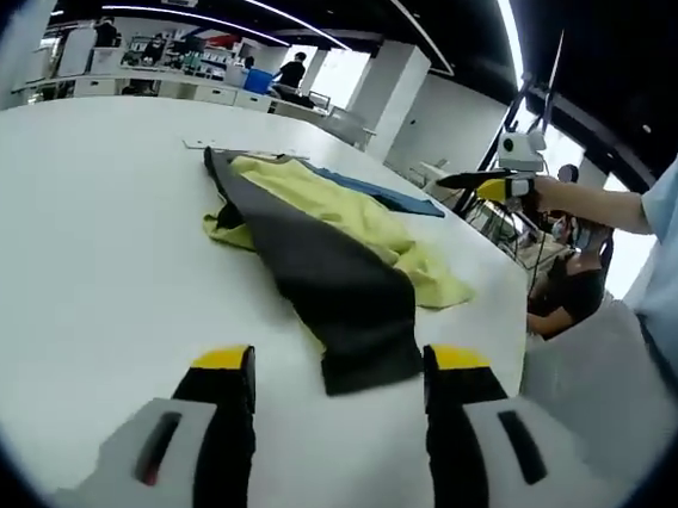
**Question:** Which sits in front relative to the camera, the surface at (518, 190) or the surface at (489, 153)?
**Answer:** the surface at (518, 190)

**Question:** For this image, determine the depth of the surface at (358, 247).
**Answer:** roughly 8.2 in

**Question:** Looking at this photo, what's the depth of the surface at (213, 122)?
**Answer:** roughly 21.4 in

